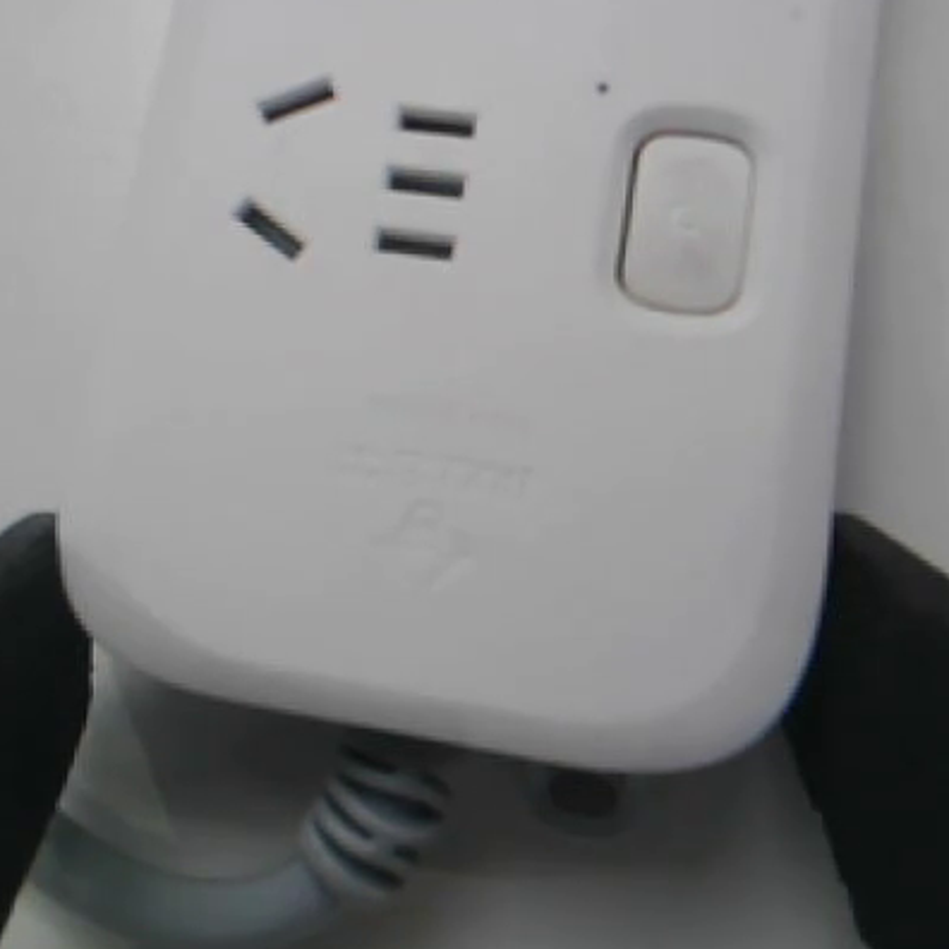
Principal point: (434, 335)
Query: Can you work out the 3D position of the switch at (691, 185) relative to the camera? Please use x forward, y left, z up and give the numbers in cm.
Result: [10.2, -2.2, 1.3]
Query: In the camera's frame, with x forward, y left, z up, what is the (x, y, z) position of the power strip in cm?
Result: [9.7, -0.2, -0.8]
